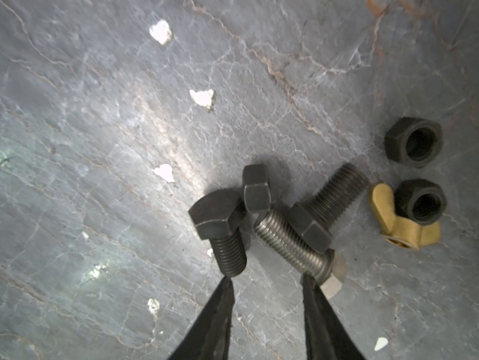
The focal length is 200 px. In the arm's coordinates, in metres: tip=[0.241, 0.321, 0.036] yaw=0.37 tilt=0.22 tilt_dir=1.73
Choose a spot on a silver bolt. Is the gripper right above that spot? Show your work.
Silver bolt: at (294, 246)
Where the gripper would land: (268, 255)
Offset right in the picture ≈ 0.011 m
Offset up in the picture ≈ 0.015 m
Picture right, in the arm's axes = (cos(yaw), sin(yaw)) = (cos(0.37), sin(0.37)) = (0.932, 0.362)
Picture up, in the arm's axes = (-sin(yaw), cos(yaw)) = (-0.362, 0.932)
Move = offset right × picture right + offset up × picture up = 0.011 × (0.932, 0.362) + 0.015 × (-0.362, 0.932) = (0.005, 0.018) m
Goal = tip + move = (0.241, 0.321) + (0.005, 0.018) = (0.246, 0.339) m
Distance to move = √(0.005² + 0.018²) = 0.019 m
Lined up (within 0.02 m)? 0.019 < 0.02, so yes
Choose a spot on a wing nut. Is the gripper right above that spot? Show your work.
Wing nut: at (403, 231)
Where the gripper would land: (268, 255)
Offset right in the picture ≈ 0.067 m
Offset up in the picture ≈ 0.022 m
Picture right, in the arm's axes = (cos(yaw), sin(yaw)) = (cos(0.37), sin(0.37)) = (0.932, 0.362)
Picture up, in the arm's axes = (-sin(yaw), cos(yaw)) = (-0.362, 0.932)
Move = offset right × picture right + offset up × picture up = 0.067 × (0.932, 0.362) + 0.022 × (-0.362, 0.932) = (0.054, 0.045) m
Goal = tip + move = (0.241, 0.321) + (0.054, 0.045) = (0.295, 0.366) m
Distance to move = √(0.054² + 0.045²) = 0.070 m
Lined up (within 0.02 m)? 0.070 ≥ 0.02, so no
